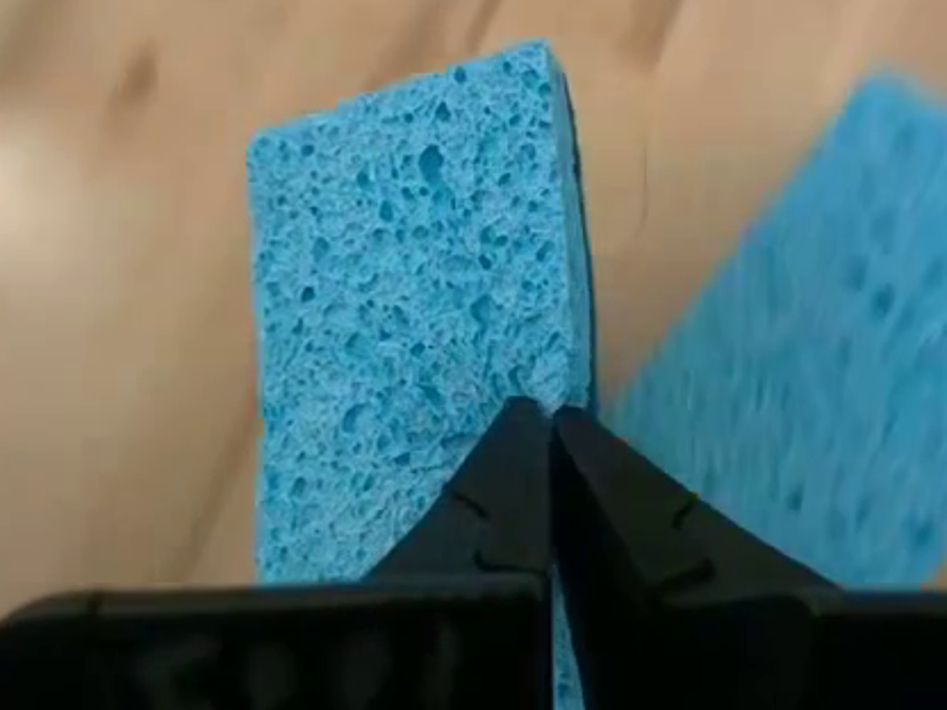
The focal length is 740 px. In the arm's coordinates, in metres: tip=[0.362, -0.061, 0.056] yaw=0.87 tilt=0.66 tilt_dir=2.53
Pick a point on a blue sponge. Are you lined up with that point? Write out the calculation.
Blue sponge: pixel (843, 390)
Going straight down, the gripper lands at: (553, 469)
Gap right in the picture ≈ 0.058 m
Gap up in the picture ≈ 0.012 m
Picture right, in the arm's axes = (cos(yaw), sin(yaw)) = (cos(0.87), sin(0.87)) = (0.645, 0.764)
Picture up, in the arm's axes = (-sin(yaw), cos(yaw)) = (-0.764, 0.645)
Move = gap right × picture right + gap up × picture up = 0.058 × (0.645, 0.764) + 0.012 × (-0.764, 0.645) = (0.028, 0.052) m
Goal = tip + move = (0.362, -0.061) + (0.028, 0.052) = (0.390, -0.009) m
Length of the move = √(0.028² + 0.052²) = 0.059 m
Lined up (within 0.02 m)? 0.059 ≥ 0.02, so no
